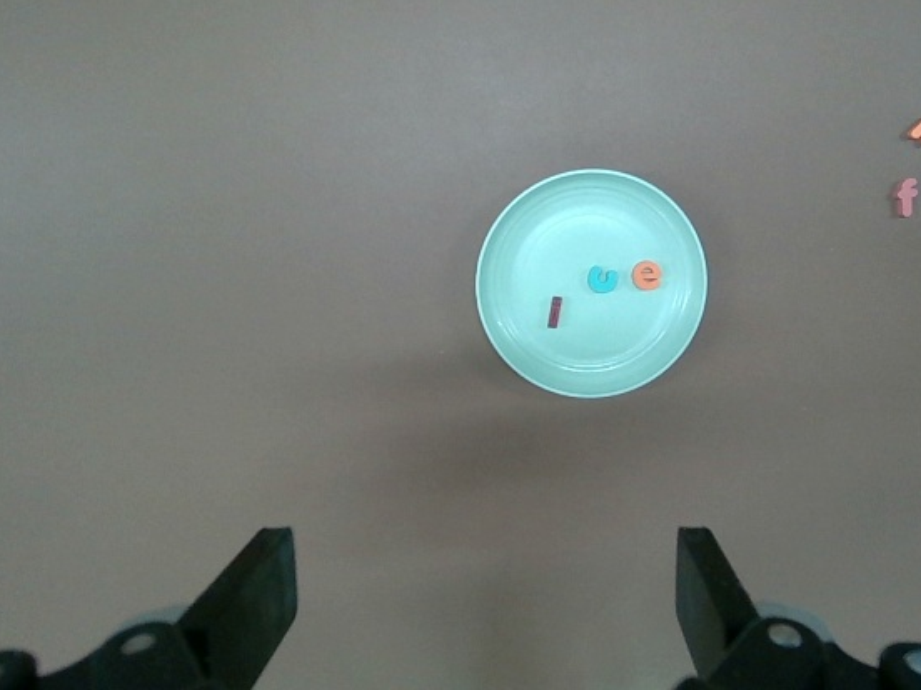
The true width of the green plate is 0.196m.
